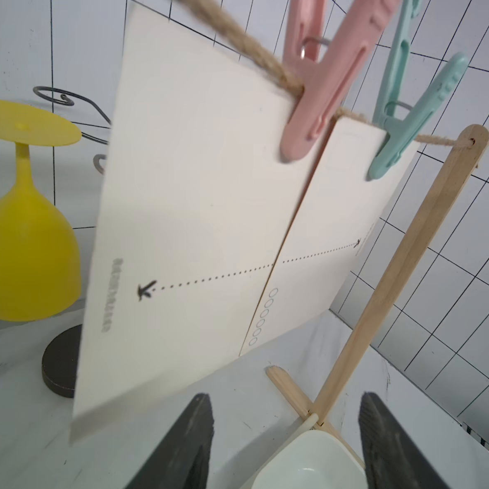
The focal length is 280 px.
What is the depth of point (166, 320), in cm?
11.2
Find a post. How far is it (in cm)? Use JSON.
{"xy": [463, 157], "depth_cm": 27.7}
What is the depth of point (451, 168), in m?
0.28
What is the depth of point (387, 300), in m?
0.35
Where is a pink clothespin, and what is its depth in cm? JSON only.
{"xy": [328, 76], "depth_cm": 8.4}
